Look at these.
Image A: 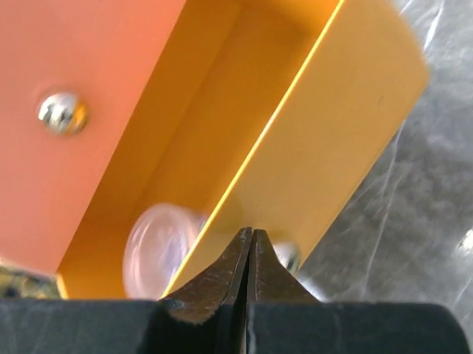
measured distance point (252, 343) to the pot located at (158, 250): 18.9 cm
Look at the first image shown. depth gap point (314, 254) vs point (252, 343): 27.4 cm
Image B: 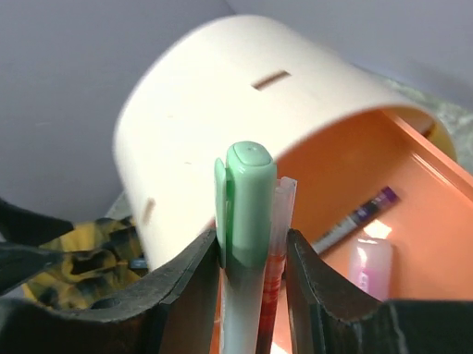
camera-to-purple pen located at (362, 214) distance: 21.1 cm
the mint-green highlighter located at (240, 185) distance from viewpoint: 11.4 cm
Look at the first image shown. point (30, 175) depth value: 19.5 cm
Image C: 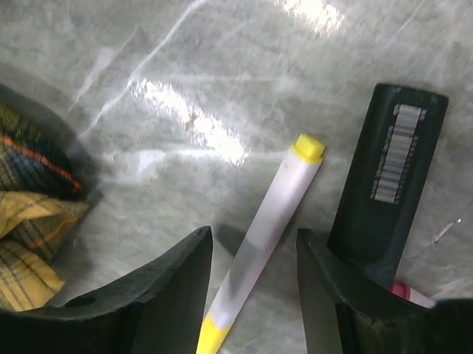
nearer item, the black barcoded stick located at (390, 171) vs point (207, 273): the black barcoded stick located at (390, 171)
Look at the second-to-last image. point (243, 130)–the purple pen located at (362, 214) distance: 8.6 cm
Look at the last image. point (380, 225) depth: 12.3 cm
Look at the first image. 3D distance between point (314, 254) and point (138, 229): 15.6 cm
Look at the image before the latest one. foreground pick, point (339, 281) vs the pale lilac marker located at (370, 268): point (339, 281)
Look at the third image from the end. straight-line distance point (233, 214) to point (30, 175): 11.7 cm
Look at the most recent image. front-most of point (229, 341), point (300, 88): point (300, 88)
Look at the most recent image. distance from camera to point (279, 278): 15.7 cm
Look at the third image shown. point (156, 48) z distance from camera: 14.3 cm
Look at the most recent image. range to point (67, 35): 15.1 cm
